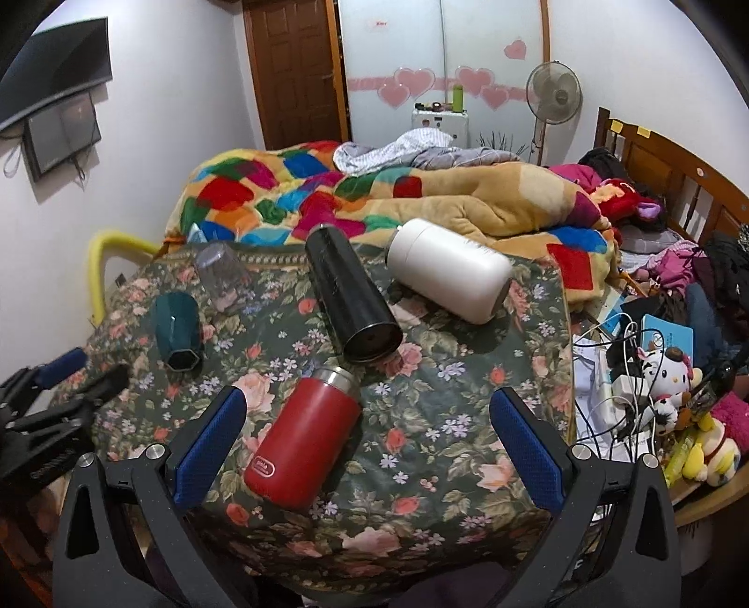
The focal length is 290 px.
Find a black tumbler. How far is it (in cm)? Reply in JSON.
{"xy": [351, 300], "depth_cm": 27.4}
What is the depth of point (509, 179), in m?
0.555
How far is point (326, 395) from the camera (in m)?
0.213
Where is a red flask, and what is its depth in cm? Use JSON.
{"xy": [304, 440], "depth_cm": 18.9}
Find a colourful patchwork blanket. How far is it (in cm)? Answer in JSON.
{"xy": [375, 197], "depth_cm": 73.6}
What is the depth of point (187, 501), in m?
0.060
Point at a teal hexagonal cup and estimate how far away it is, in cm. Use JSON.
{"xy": [177, 330], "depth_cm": 28.3}
